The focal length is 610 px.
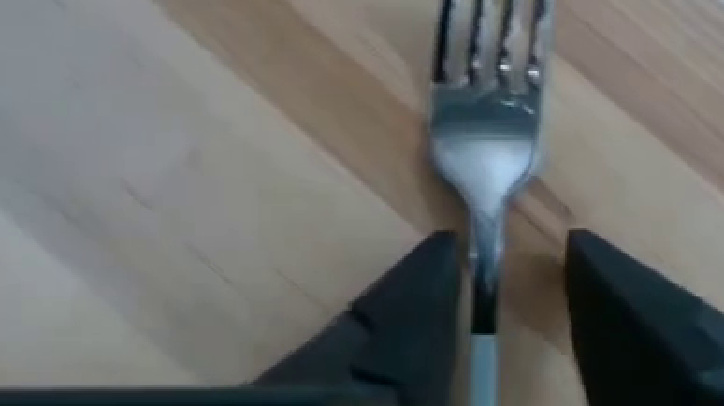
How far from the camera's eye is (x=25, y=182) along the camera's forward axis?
0.358 ft

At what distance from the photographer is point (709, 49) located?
10.7 cm

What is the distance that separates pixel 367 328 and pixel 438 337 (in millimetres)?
13

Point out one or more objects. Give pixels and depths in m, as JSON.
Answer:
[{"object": "fork", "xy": [494, 40], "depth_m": 0.105}]

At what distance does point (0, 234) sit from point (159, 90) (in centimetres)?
3.4

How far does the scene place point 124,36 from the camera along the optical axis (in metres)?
0.111

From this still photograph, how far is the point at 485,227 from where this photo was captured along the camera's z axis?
0.100m

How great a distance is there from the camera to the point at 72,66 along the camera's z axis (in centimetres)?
11.0

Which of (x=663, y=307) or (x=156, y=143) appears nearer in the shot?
(x=663, y=307)

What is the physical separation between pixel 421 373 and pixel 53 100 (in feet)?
0.265

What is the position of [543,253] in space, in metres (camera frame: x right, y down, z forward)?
(0.032, 0.009, 0.105)

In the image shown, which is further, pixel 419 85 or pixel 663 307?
pixel 419 85

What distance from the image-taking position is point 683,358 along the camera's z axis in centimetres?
6.0

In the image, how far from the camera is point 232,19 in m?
0.110

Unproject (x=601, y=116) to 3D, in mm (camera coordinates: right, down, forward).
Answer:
(44, -16, 107)

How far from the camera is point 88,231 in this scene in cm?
10.8

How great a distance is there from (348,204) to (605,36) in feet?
0.188

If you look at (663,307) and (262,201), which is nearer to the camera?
(663,307)
